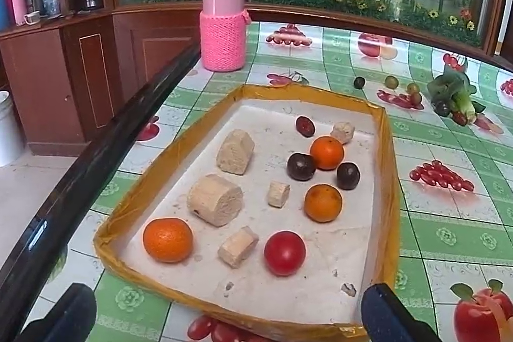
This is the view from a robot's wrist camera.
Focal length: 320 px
The position of the jar @ (x=223, y=25), relative to the yellow-rimmed tray @ (x=388, y=199) in the camera's left/right, up/down and forward/back directions, is 0.133 m to the left, 0.267 m up and 0.228 m forward.
Going from the jar @ (x=223, y=25) to the red tomato @ (x=285, y=252) in camera left/right, up/down and forward/back terms: 0.045 m to the right, 0.302 m down and 0.248 m back.
With respect to the orange @ (x=167, y=239), the yellow-rimmed tray @ (x=388, y=199) is positioned to the right in the frame.
the depth move for the jar @ (x=223, y=25) to reach the orange @ (x=167, y=239), relative to the camera, is closer
The way the orange @ (x=167, y=239) must go, vertically in the frame, to land at the jar @ (x=223, y=25) is up.
